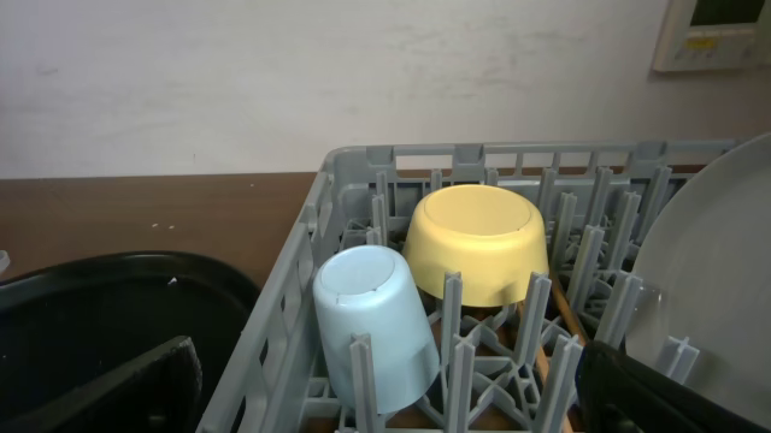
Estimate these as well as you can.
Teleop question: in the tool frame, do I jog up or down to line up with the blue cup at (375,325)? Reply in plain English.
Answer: The gripper should go down.
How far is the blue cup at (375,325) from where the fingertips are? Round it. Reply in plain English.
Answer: Distance is 12 cm.
